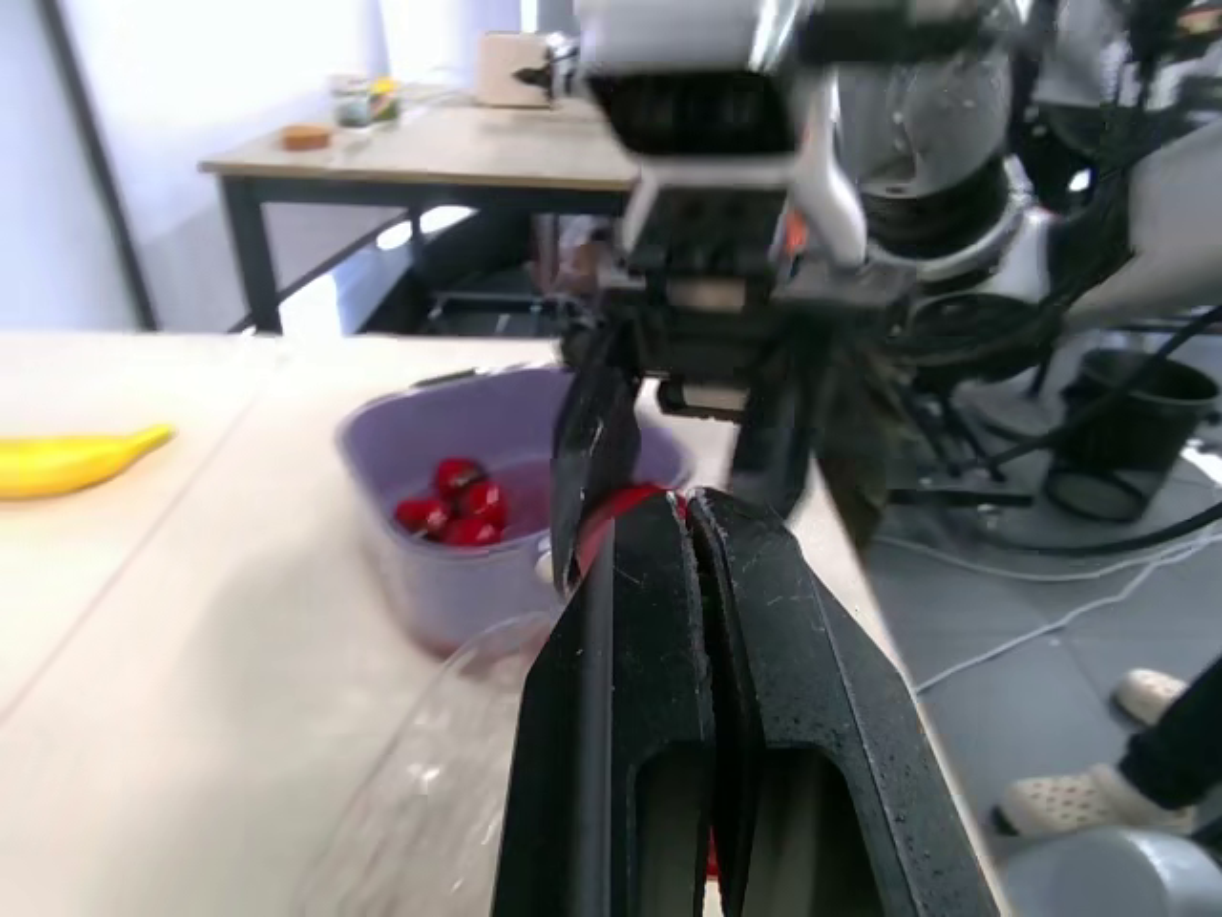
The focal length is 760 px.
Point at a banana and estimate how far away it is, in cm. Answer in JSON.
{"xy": [48, 467], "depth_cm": 43.6}
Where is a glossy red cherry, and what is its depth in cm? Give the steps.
Location: (482, 501)
Edges: (461, 494), (507, 508)
Span in the image = √((507 − 461)² + (508 − 494)²) = 48 px
Physical span ≈ 2.5 cm
Distance = focal length × physical span / span in the image = 760 × 2.5 / 48 = 39.6 cm
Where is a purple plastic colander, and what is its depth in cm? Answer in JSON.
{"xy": [451, 593], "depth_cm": 30.7}
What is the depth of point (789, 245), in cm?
17.3
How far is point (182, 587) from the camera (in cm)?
38.0
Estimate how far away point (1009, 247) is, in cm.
29.1
